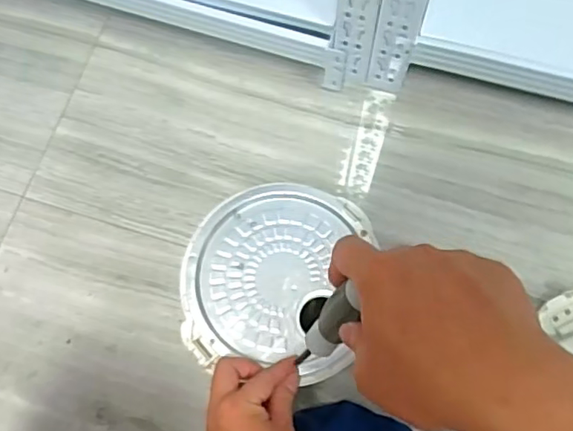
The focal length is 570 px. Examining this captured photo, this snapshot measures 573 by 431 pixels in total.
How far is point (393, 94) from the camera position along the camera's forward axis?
853mm

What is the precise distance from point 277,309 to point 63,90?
519 mm

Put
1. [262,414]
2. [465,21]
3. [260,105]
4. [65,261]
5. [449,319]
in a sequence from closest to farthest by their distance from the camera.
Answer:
[449,319] < [262,414] < [65,261] < [260,105] < [465,21]

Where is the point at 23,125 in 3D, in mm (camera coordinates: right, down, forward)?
(-386, -131, 842)

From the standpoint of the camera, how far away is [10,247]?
78.5 cm

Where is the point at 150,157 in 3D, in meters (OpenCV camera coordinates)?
(-0.196, -0.083, 0.826)

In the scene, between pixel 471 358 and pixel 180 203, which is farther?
pixel 180 203

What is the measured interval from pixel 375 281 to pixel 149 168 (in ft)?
1.96

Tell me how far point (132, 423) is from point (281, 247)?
0.32 m

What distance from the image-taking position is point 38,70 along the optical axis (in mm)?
872

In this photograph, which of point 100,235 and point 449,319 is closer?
point 449,319

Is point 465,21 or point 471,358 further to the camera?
point 465,21

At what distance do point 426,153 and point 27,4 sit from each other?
67.2 centimetres

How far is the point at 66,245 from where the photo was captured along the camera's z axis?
2.553 ft

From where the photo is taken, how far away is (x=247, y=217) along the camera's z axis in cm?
59.5

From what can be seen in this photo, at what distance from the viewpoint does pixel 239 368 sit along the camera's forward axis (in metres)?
0.52

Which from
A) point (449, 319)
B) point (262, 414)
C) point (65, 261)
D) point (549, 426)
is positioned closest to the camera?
point (549, 426)

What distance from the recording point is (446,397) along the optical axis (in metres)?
0.24

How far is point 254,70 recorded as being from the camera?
0.86 meters

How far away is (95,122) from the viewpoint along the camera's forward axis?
0.84 metres

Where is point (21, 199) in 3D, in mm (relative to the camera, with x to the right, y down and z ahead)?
(-372, -22, 806)

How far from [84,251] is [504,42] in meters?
1.27

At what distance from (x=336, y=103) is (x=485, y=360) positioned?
2.218 feet
